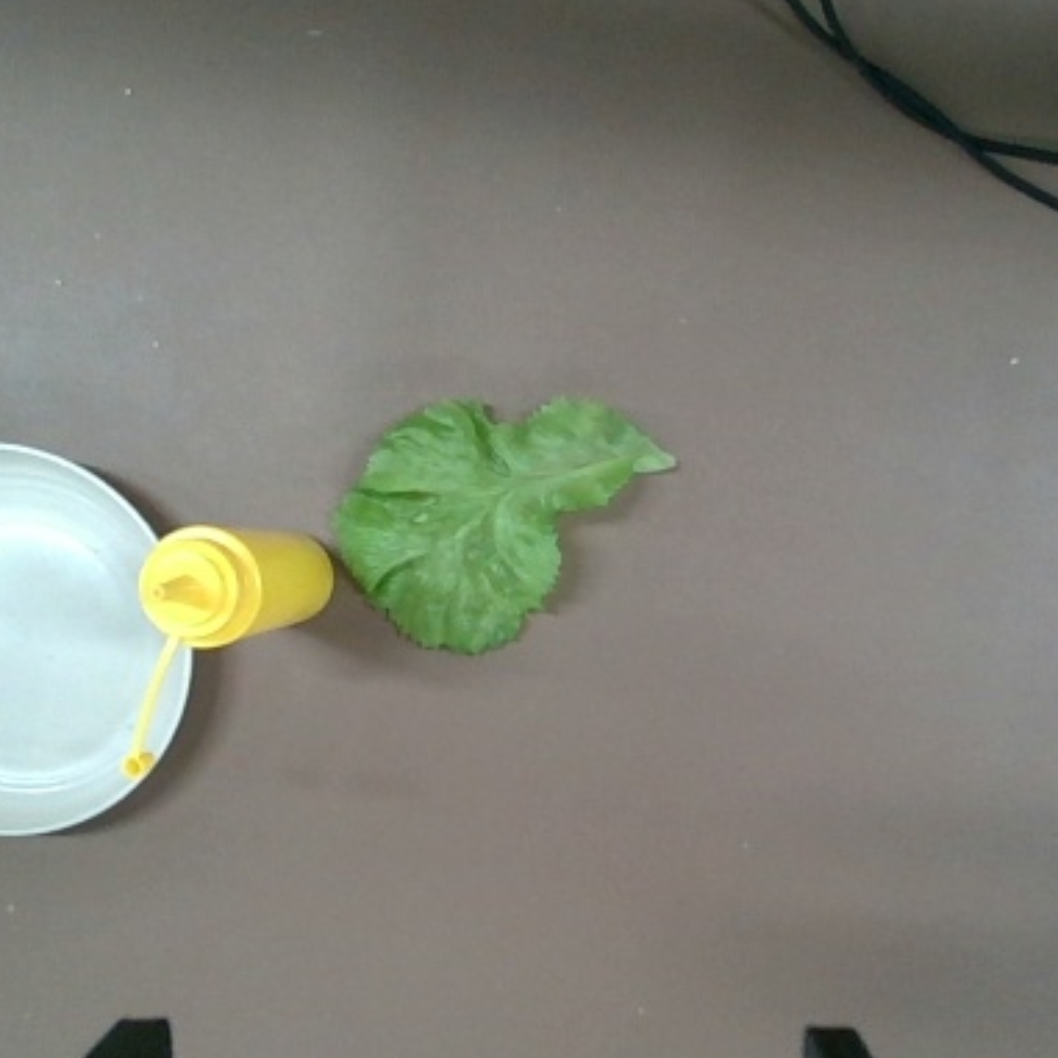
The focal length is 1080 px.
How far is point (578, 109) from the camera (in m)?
0.529
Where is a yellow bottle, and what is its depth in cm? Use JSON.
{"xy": [237, 581], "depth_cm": 41.0}
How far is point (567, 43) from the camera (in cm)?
52.6
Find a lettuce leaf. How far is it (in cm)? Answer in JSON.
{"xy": [479, 520], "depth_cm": 53.6}
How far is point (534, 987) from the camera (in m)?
0.576
